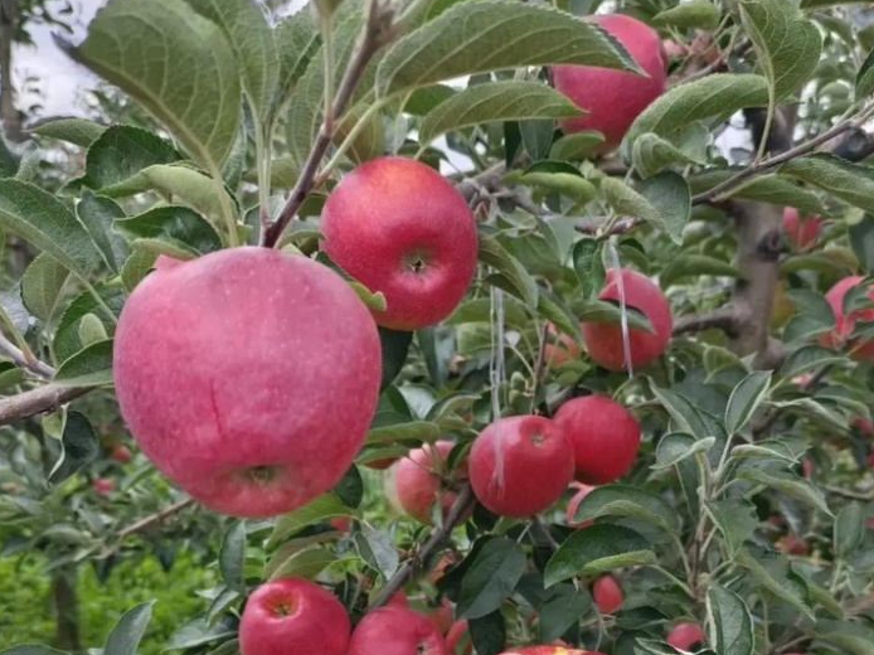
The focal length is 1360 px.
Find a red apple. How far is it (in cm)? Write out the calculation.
Position in the image: (249, 378)
Opposite edges: (151, 275), (341, 476)
Apparent size = √((341 - 151)² + (476 - 275)²) = 277 px
Real size ≈ 8.7 cm
Distance = focal length × real size / apparent size = 1360 × 8.7 / 277 = 42.7 cm
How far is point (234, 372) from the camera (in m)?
0.418
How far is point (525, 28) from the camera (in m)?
0.430
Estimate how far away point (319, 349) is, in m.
0.427
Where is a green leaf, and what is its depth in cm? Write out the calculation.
Position in the image: (493, 43)
Opposite edges: (382, 59), (607, 33)
Apparent size = √((607 - 382)² + (59 - 33)²) = 226 px
Real size ≈ 7.2 cm
Distance = focal length × real size / apparent size = 1360 × 7.2 / 226 = 43.3 cm
